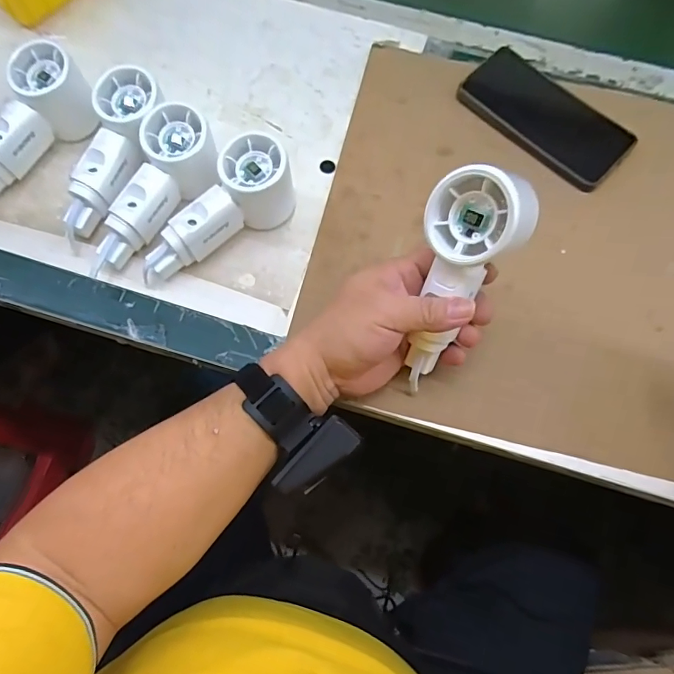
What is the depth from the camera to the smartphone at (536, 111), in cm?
45.1
